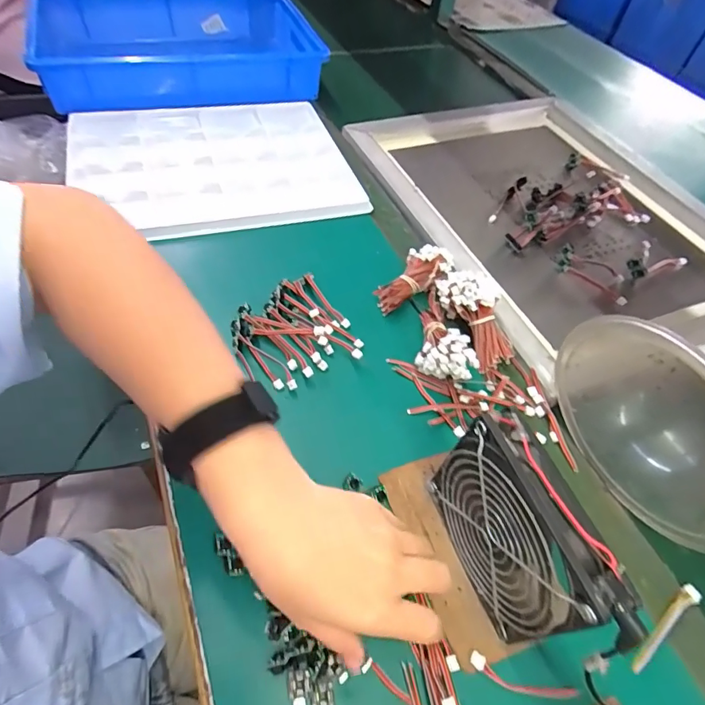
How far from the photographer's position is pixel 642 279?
0.582 m

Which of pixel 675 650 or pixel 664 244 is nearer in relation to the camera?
pixel 675 650

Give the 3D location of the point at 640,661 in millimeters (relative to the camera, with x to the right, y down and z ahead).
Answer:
(198, 214, 319)

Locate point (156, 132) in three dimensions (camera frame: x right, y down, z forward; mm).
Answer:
(-288, -321, 644)

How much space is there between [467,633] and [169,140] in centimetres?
68.4

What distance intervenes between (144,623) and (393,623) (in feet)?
0.932

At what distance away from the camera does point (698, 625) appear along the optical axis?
1.118 ft

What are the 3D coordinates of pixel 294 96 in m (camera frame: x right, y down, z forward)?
(-0.095, -0.415, 0.726)

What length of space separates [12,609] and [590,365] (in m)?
0.446

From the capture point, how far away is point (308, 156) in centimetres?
66.5

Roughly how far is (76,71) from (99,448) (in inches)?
19.97

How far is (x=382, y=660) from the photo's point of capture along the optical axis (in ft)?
0.972

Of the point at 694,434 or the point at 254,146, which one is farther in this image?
the point at 254,146

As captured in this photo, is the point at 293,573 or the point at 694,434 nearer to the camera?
the point at 293,573

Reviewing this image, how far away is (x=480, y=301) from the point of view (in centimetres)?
44.5

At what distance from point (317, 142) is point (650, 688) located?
0.713 metres

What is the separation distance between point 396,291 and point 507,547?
276mm

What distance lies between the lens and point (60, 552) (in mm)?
423

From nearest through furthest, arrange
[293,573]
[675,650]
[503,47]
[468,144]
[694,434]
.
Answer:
[293,573], [675,650], [694,434], [468,144], [503,47]

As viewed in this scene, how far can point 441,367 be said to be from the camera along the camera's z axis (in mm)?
402

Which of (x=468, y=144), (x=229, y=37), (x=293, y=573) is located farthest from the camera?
(x=229, y=37)

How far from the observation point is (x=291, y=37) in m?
0.815

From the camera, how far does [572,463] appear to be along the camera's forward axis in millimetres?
408
